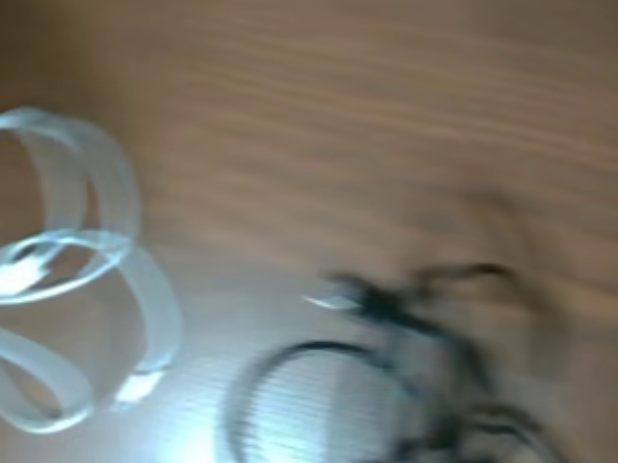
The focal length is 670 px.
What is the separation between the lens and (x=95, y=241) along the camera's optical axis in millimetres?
349

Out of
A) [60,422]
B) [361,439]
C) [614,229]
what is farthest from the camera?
[60,422]

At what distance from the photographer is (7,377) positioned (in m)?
0.359

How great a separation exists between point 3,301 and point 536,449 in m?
0.286

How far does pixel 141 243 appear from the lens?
1.133 ft

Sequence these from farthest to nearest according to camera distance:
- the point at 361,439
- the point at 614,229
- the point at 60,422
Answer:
the point at 60,422 → the point at 361,439 → the point at 614,229

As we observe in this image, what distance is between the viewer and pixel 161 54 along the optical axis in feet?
1.115

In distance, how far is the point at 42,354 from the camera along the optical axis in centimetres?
35.6

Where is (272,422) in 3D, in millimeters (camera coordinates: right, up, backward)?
(-18, -98, -339)

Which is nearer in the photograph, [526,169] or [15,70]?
[526,169]

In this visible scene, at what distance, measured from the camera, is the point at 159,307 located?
1.133ft

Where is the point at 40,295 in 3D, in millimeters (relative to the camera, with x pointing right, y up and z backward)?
(-143, -34, -354)

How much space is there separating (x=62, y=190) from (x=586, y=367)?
27.7 cm

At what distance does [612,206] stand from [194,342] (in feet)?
0.705

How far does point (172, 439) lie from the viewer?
1.140 feet

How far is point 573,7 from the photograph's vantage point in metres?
0.311

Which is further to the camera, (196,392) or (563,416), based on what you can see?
(196,392)

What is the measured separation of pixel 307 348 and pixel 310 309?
2.0 cm

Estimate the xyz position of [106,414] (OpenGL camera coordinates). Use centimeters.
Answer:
(-10.8, -9.7, -35.2)

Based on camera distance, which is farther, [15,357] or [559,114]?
[15,357]

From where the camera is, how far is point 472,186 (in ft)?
1.052

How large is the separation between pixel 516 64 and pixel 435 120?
45 millimetres

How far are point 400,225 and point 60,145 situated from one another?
18.0cm
